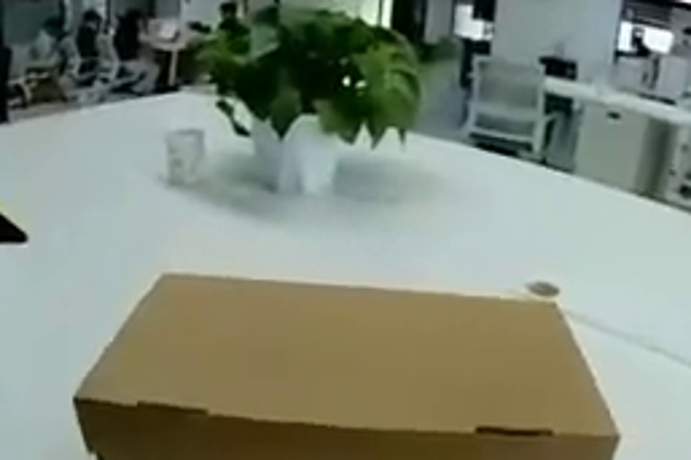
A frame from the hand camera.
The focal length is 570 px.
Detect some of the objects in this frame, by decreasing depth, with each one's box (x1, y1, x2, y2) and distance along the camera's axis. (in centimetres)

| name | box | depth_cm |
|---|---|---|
| white office chair | [465, 56, 548, 159] | 331.9 |
| green potted plant | [196, 8, 422, 194] | 75.9 |

